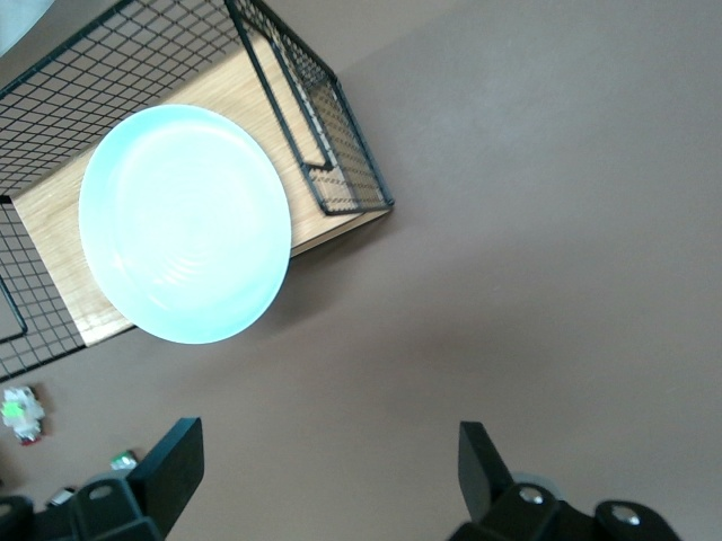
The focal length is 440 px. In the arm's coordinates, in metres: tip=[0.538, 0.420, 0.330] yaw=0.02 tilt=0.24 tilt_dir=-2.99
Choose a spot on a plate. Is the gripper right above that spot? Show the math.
Plate: at (184, 219)
Where the gripper would land: (423, 282)
Error right in the picture ≈ -0.177 m
Error up in the picture ≈ 0.076 m
Picture right, in the arm's axes = (cos(yaw), sin(yaw)) = (cos(0.02), sin(0.02)) = (1.000, 0.020)
Picture up, in the arm's axes = (-sin(yaw), cos(yaw)) = (-0.020, 1.000)
Move = error right × picture right + error up × picture up = -0.177 × (1.000, 0.020) + 0.076 × (-0.020, 1.000) = (-0.179, 0.072) m
Target = tip + move = (0.538, 0.420) + (-0.179, 0.072) = (0.359, 0.492) m
Distance to move = √((-0.179)² + 0.072²) = 0.193 m
Lined up (within 0.02 m)? 0.193 ≥ 0.02, so no
